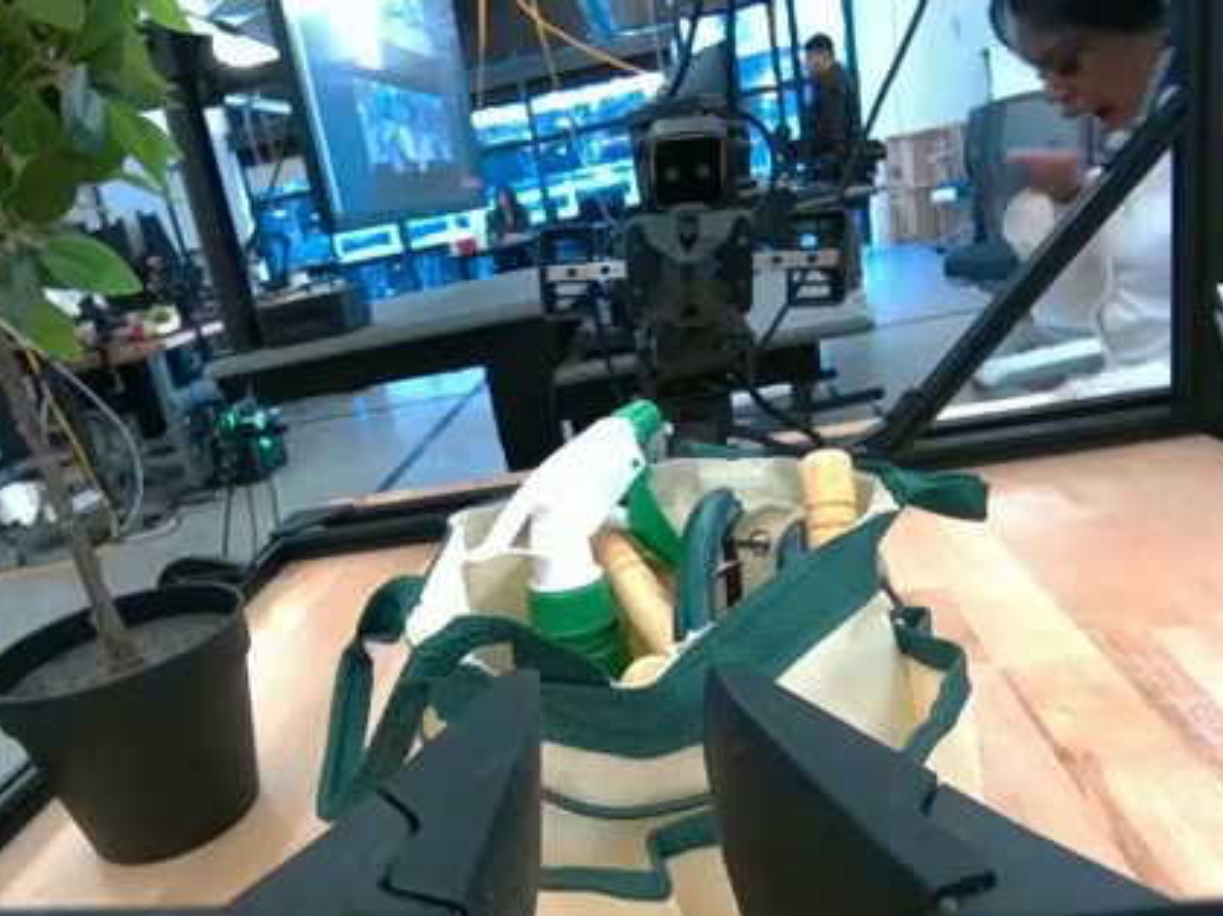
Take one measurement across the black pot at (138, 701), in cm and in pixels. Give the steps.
Physical size ≈ 9.4 cm
Edge pixels: (40, 763), (249, 690)
Apparent size = sqrt((249 - 40)^2 + (763 - 690)^2) = 221 px
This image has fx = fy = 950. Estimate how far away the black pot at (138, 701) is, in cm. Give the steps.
Distance from the camera = focal length * physical size / apparent size = 950 * 9.4 / 221 = 40.4 cm
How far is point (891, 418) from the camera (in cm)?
76.3
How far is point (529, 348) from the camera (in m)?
1.148
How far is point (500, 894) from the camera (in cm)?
7.0
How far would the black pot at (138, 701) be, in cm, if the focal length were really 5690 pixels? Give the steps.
Distance from the camera = focal length * physical size / apparent size = 5690 * 9.4 / 221 = 242.0 cm
